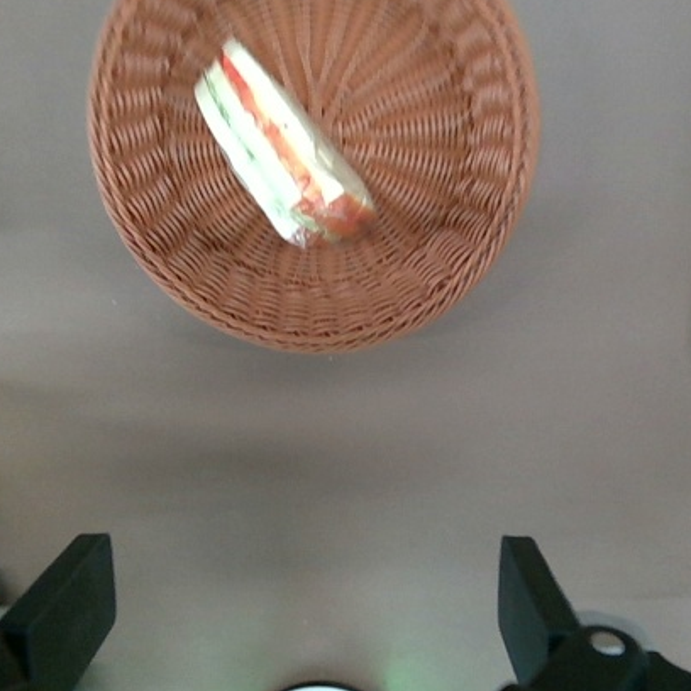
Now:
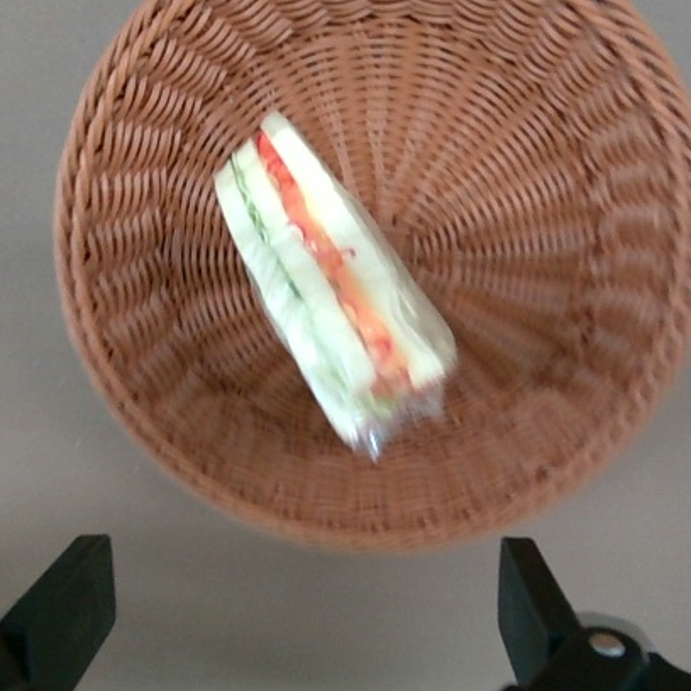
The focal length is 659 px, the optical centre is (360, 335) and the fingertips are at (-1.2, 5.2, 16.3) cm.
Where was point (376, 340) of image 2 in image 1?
[301, 176]
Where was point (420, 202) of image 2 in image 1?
[340, 97]
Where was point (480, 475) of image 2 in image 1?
[400, 293]
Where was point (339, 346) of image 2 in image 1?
[279, 184]
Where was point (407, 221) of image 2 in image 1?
[332, 111]
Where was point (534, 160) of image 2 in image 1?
[417, 61]
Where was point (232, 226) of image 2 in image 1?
[209, 121]
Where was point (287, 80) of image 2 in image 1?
[238, 15]
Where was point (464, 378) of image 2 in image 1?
[385, 225]
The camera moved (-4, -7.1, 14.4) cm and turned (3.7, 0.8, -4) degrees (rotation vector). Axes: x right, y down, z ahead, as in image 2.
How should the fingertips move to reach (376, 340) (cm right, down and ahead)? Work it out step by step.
Match in image 1: (301, 176)
Lens distortion: small
Without the rotation = (301, 176) rotated by (-3.7, -0.8, 4) degrees = (302, 216)
Shift in y = 216 - 340 = -124 px
Pixels from centre = 216 - 335 = -119 px
Depth = (focal length × move down - pixels from centre × move ahead) / shift = (659 × (-7.1) - (-119) × 14.4) / (-124) = (-4678.9 - (-1713.6)) / (-124) = -2965.3 / (-124) = 23.9 cm
Right of the camera = (x - centre x) × depth / focal length = (376 - 360) × 23.9 / 659 = 0.6 cm
Down from the camera = (y - centre y) × depth / focal length = (340 - 335) × 23.9 / 659 = 0.2 cm
From the fingertips = (right, down, depth) - fingertips = (0.6, 0.2, 23.9) - (-1.2, 5.2, 16.3) = (1.8, -5.0, 7.6) cm
Between the fingers? no
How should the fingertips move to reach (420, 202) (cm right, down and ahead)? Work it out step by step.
Match in image 1: (340, 97)
Lens distortion: small
Without the rotation = (340, 97) rotated by (-3.7, -0.8, 4) degrees = (346, 143)
Shift in x = 346 - 420 = -74 px
Pixels from centre = 346 - 360 = -14 px
Depth = (focal length × move right - pixels from centre × move ahead) / shift = (659 × (-4) - (-14) × 14.4) / (-74) = (-2636 - (-201.6)) / (-74) = -2434.4 / (-74) = 32.9 cm
Right of the camera = (x - centre x) × depth / focal length = (420 - 360) × 32.9 / 659 = 3.0 cm
Down from the camera = (y - centre y) × depth / focal length = (202 - 335) × 32.9 / 659 = -6.6 cm
From the fingertips = (right, down, depth) - fingertips = (3.0, -6.6, 32.9) - (-1.2, 5.2, 16.3) = (4.2, -11.8, 16.6) cm
Between the fingers? no
